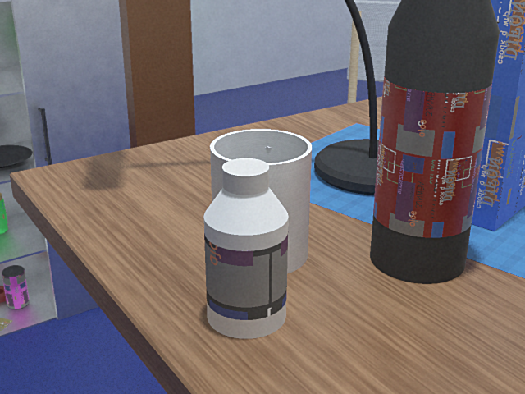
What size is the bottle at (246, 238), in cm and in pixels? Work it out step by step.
True span ≈ 12.0 cm
Edge pixels: (246, 158), (246, 338)
Span in the image = 338 − 158 = 180 px
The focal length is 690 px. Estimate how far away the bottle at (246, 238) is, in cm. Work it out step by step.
Depth = focal length × true span / span in the image = 690 × 12.0 / 180 = 46.0 cm
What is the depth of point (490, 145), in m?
0.583
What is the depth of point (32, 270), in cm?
228.7
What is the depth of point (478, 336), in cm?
46.9
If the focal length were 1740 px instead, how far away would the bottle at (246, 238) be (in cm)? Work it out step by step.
Depth = focal length × true span / span in the image = 1740 × 12.0 / 180 = 116.0 cm
